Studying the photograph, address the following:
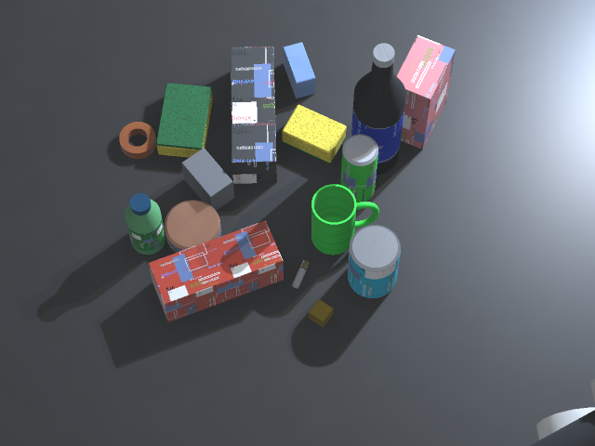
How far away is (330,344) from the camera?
2.231 meters

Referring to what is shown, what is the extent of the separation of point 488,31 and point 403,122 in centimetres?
25.9

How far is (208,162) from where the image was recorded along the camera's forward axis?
7.533ft

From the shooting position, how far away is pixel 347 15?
97.42 inches

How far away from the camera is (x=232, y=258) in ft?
7.253

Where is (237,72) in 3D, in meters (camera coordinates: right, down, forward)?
(-0.093, -0.235, 2.346)

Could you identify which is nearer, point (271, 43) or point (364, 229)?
point (364, 229)

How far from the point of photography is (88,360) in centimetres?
222.1

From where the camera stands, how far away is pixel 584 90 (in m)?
2.413

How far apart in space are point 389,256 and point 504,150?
0.321 metres

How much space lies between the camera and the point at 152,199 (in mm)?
2333

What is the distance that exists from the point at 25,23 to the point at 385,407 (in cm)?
87.1

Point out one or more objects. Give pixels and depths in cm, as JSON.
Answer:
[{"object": "bottle", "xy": [380, 107], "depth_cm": 217.0}, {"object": "block", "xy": [321, 313], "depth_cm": 222.3}]

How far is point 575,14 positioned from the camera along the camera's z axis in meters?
2.474

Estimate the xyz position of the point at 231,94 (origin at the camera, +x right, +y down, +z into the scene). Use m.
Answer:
(-0.101, -0.199, 2.329)

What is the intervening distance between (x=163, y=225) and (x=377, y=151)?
34.1cm

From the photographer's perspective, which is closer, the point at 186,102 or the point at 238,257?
the point at 238,257

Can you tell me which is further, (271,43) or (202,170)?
(271,43)
